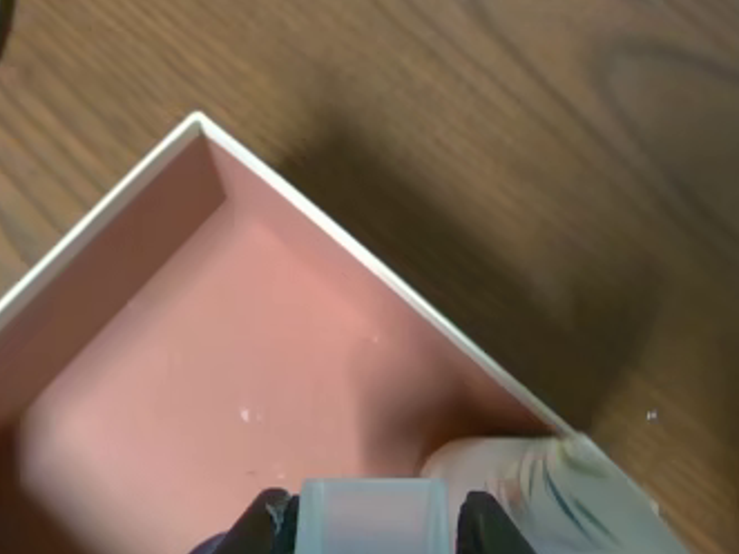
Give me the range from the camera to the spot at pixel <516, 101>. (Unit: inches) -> Around 13.4 inches.
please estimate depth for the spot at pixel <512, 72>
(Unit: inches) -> Around 13.5 inches.
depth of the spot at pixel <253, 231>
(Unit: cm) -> Around 31.5 centimetres.
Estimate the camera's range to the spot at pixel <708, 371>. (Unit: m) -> Around 0.326 metres.
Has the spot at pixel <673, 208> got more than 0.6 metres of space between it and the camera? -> No.
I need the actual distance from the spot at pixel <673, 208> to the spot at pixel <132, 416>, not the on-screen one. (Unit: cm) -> Around 25.9 centimetres.
